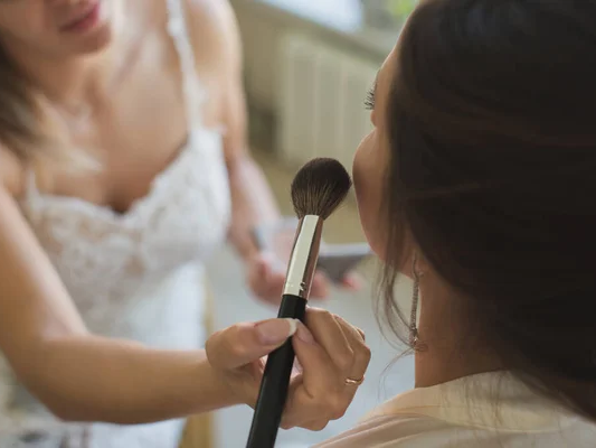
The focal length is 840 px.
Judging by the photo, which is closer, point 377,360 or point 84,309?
point 377,360

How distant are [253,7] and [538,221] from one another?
182 centimetres

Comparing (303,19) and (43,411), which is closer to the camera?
(43,411)

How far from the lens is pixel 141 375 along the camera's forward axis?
71 cm

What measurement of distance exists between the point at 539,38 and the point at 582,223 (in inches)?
4.0

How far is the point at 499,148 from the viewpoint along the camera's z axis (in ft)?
1.49

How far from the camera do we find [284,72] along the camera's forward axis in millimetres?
2084

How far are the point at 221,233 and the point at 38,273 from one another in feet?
1.14

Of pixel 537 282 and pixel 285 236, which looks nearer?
pixel 537 282

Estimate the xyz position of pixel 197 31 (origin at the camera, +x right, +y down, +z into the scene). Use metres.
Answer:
(-0.13, -0.24, 1.06)

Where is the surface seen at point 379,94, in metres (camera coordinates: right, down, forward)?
(0.05, -0.08, 0.54)

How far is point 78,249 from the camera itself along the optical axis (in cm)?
92

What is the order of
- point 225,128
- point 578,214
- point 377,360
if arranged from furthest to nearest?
point 225,128, point 377,360, point 578,214

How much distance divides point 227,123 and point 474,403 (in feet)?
2.22

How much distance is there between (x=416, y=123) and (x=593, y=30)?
0.35 feet

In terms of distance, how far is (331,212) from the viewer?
56cm

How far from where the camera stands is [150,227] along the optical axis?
0.96 m

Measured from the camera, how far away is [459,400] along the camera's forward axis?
0.55 metres

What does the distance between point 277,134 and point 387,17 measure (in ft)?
1.61

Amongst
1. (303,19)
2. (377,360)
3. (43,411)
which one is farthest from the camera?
(303,19)

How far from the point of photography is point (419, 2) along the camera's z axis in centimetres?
51

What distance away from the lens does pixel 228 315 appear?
1.88 m

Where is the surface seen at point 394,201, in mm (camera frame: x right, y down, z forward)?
(60, -14, 521)
